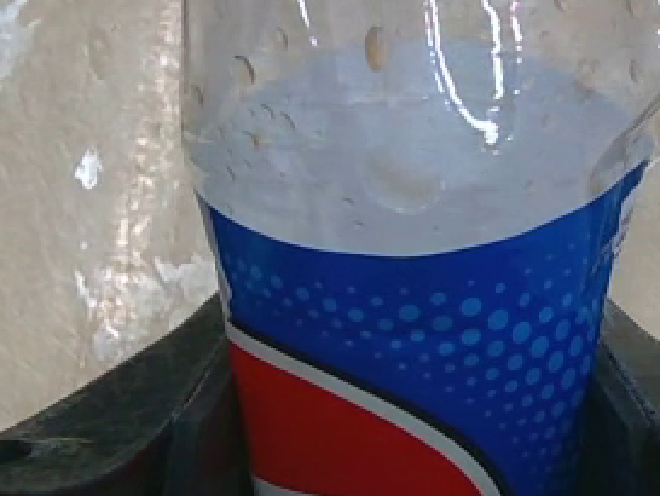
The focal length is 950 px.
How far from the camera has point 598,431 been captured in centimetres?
7.9

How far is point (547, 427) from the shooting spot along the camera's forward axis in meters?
0.081

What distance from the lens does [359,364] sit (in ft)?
0.291

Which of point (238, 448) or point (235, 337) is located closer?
point (238, 448)

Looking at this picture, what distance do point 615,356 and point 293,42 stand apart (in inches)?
1.96

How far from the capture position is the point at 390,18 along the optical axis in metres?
0.080

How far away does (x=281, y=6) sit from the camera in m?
0.082

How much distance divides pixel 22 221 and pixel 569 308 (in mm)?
195

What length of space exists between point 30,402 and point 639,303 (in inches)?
6.45

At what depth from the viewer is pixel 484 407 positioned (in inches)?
3.42

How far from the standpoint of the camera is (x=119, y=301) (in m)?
0.259

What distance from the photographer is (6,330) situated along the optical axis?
0.856 feet

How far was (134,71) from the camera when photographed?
0.251 meters

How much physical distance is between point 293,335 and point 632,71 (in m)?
0.041

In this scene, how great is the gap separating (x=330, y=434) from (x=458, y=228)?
0.068 feet

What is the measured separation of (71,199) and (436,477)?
0.186 meters

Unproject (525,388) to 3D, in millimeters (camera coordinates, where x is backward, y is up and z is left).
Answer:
(-89, -13, -18)

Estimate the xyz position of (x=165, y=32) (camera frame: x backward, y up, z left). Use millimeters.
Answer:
(-249, 56, 43)

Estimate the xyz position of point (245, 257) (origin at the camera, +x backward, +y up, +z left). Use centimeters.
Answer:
(-9.1, -0.1, 0.8)
